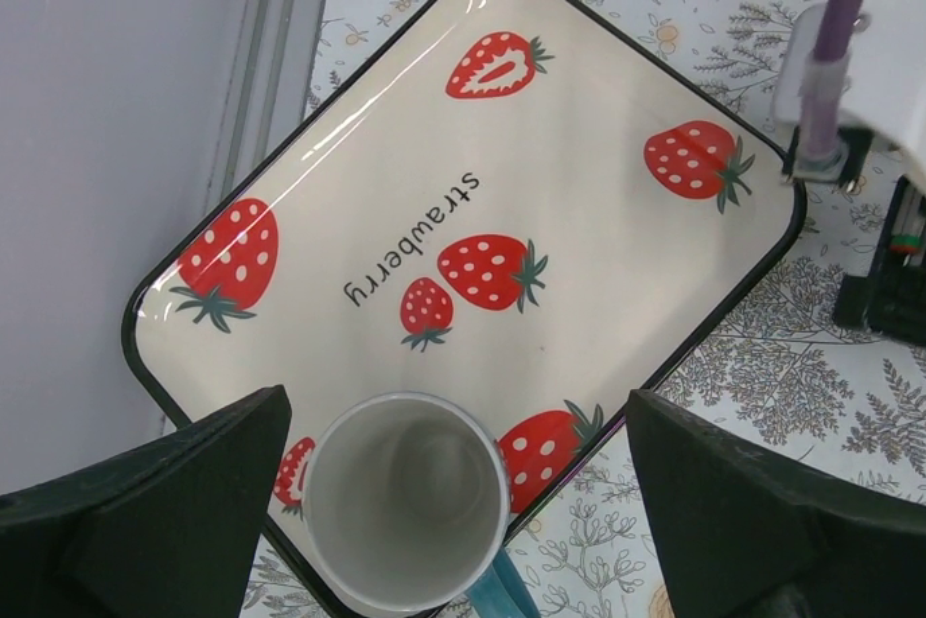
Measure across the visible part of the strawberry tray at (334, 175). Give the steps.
Actual size ≈ 26.5 cm
Edge pixels: (304, 126), (605, 432)
Size in the image = √((605 - 304)² + (432 - 126)²) = 429 px
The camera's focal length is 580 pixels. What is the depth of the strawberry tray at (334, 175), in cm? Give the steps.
Distance = focal length × actual size / size in the image = 580 × 26.5 / 429 = 35.8 cm
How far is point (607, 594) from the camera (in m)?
0.303
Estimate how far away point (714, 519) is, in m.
0.097
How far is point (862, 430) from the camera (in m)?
0.301
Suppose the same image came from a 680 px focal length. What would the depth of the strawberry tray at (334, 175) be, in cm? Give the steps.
Distance = focal length × actual size / size in the image = 680 × 26.5 / 429 = 42.0 cm
